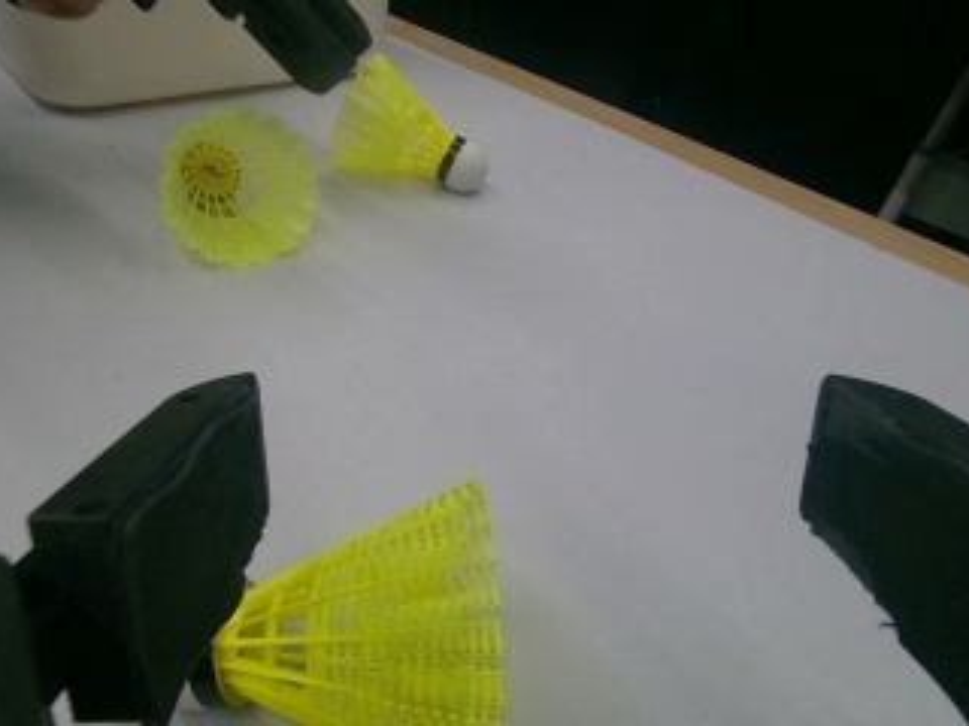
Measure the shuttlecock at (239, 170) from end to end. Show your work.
Actual size: about 6.4 cm
Edge pixels: (239, 110), (239, 264)
Size in the image = 264 - 110 = 154 px
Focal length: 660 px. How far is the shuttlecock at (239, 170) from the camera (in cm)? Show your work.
Depth = focal length * actual size / size in the image = 660 * 6.4 / 154 = 27.4 cm
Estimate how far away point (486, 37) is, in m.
1.56
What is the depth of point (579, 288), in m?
0.30
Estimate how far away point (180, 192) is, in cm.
27.4
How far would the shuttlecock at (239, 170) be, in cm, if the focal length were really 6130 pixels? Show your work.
Depth = focal length * actual size / size in the image = 6130 * 6.4 / 154 = 254.8 cm
